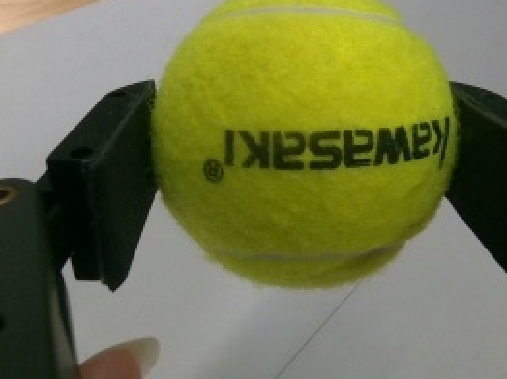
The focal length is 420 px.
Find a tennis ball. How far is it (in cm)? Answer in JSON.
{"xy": [302, 122], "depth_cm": 6.2}
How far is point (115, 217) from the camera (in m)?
0.07
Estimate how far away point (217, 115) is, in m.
0.07
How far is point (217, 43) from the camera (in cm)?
6.8
